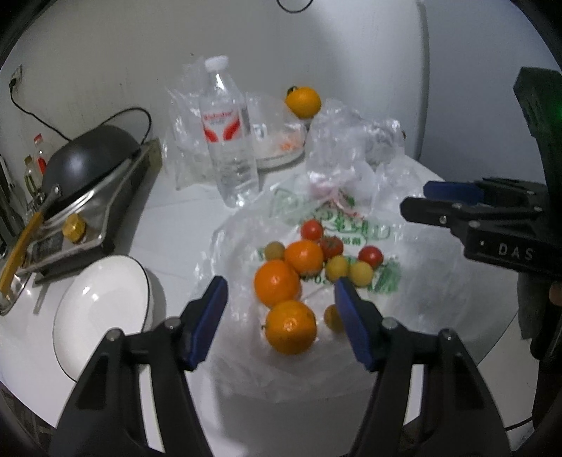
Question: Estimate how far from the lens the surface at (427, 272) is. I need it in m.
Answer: 0.198 meters

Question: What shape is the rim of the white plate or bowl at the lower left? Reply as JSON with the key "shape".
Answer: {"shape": "round"}

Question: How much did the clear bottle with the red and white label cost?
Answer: The photo can't show what the bottle cost, so I can't tell.

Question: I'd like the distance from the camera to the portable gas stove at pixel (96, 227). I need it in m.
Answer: 0.217 meters

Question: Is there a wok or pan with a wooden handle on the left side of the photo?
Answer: Yes, there is.

